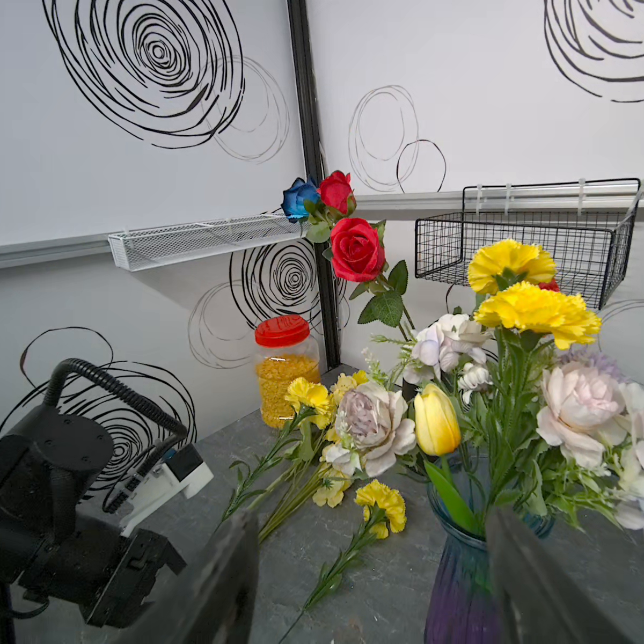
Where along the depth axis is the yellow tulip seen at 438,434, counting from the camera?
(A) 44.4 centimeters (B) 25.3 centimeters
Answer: B
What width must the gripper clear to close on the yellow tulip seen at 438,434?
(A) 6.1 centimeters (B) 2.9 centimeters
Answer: B
